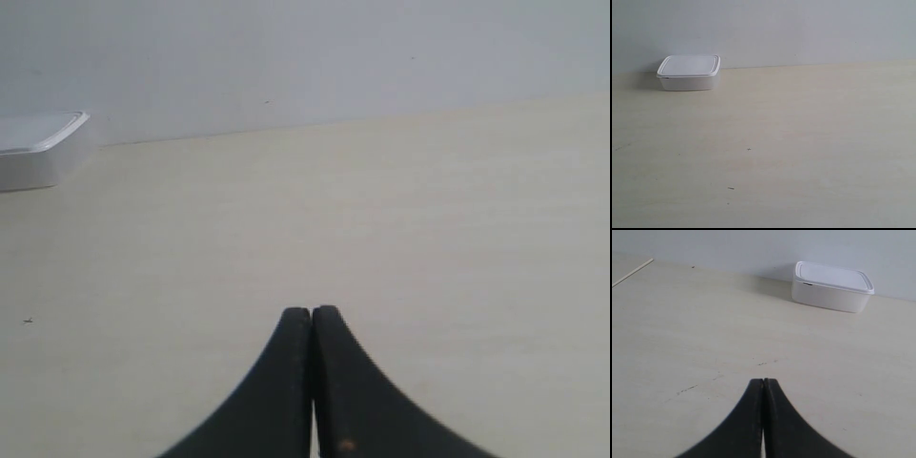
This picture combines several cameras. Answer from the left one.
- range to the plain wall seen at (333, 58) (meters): 0.67
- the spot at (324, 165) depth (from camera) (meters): 0.60
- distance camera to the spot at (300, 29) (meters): 0.65
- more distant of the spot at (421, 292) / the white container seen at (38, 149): white container seen at (38, 149)
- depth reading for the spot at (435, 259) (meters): 0.42
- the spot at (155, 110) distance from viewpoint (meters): 0.73
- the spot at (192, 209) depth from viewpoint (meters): 0.55
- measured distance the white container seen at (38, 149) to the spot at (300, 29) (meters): 0.38
